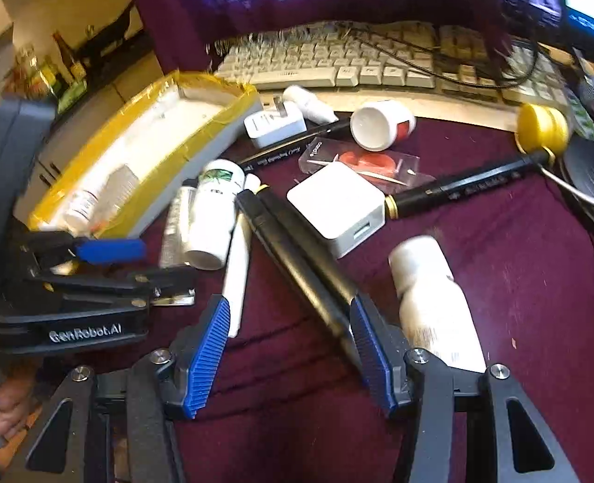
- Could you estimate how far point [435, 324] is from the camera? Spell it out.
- One hundred nine millimetres
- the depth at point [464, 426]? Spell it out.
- One hundred three millimetres
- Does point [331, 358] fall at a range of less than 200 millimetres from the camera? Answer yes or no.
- Yes
